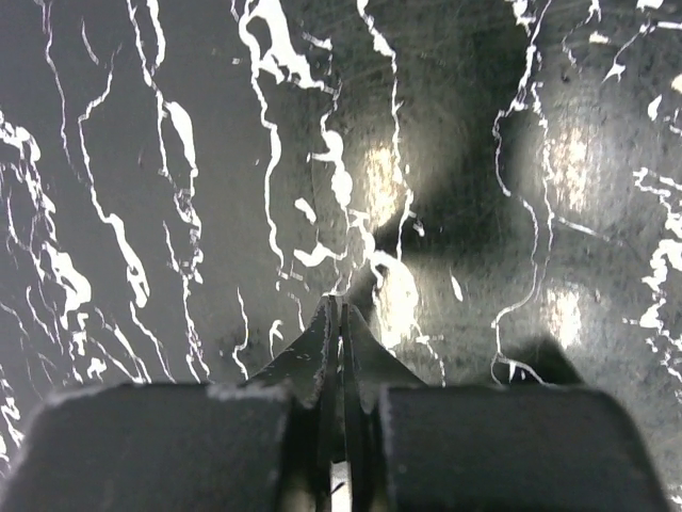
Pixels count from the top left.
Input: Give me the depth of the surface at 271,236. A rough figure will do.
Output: 19 centimeters
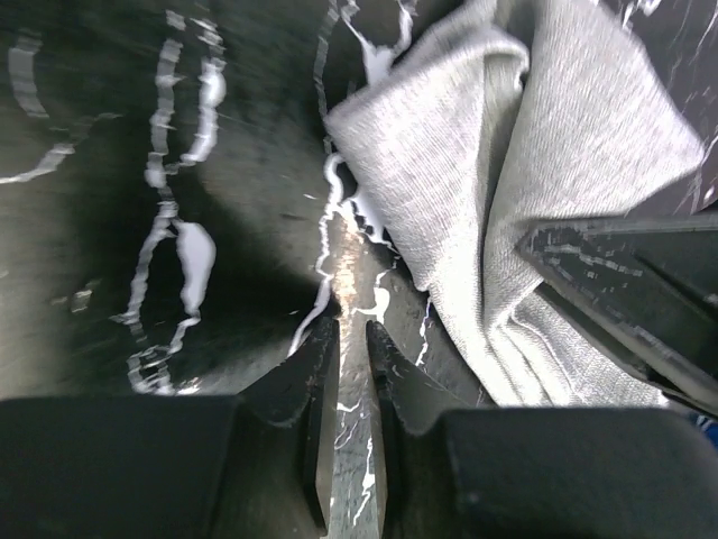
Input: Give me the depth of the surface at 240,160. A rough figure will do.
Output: 12 centimeters
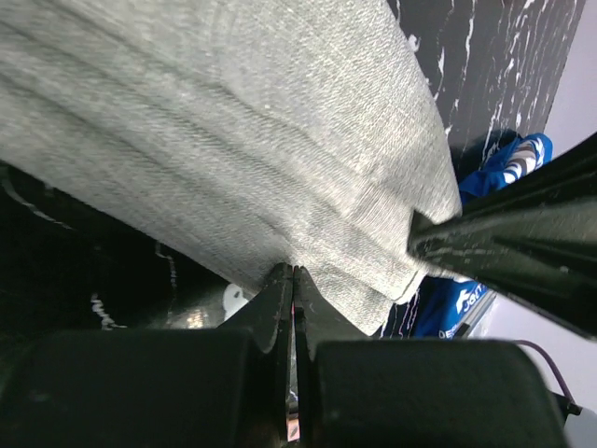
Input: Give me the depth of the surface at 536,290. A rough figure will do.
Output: 15 centimeters
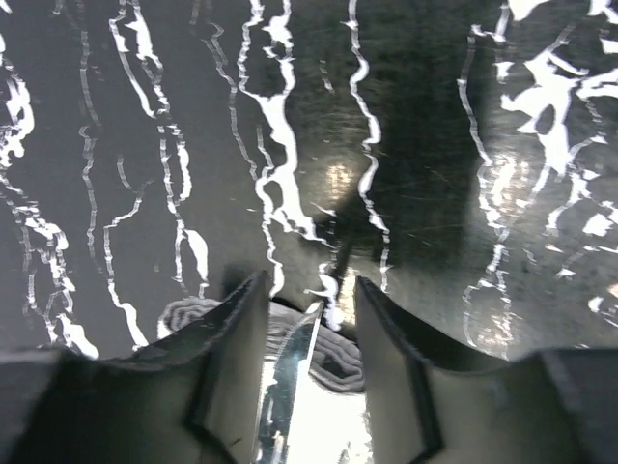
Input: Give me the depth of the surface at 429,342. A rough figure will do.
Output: 8 centimeters
